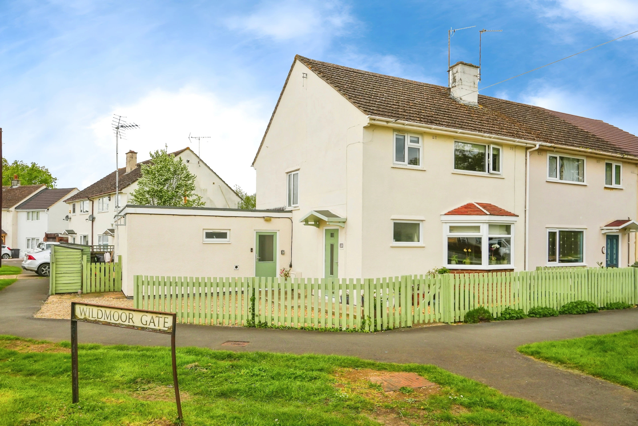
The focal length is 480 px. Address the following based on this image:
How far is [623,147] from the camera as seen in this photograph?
21047 mm

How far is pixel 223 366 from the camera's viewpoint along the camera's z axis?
7125 millimetres

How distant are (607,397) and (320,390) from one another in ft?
12.5

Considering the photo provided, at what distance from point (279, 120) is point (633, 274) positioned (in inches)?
546

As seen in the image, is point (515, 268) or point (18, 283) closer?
point (515, 268)

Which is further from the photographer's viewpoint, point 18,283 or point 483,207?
point 18,283

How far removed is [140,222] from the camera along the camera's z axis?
15633mm

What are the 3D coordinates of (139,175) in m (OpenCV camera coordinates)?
(-13.27, -2.77, 35.19)

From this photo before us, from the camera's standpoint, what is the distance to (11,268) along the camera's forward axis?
30703mm

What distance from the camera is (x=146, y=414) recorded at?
5180 millimetres

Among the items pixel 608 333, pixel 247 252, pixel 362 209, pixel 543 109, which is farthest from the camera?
pixel 543 109

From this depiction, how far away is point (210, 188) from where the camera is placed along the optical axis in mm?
37062

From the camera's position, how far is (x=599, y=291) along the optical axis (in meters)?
14.1

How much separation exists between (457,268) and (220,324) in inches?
316

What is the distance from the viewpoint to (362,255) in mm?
14266

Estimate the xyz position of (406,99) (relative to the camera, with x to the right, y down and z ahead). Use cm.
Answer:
(311, -402, 1684)

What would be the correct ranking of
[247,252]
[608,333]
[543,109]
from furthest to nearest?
[543,109] → [247,252] → [608,333]

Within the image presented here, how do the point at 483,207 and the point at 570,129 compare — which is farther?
the point at 570,129

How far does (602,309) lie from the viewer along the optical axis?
14.0 meters

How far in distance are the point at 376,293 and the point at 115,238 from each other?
1522cm

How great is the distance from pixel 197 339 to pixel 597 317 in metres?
10.3

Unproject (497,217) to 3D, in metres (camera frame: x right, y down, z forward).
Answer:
(5.73, 0.14, 15.32)

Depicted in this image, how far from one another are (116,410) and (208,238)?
38.7 ft
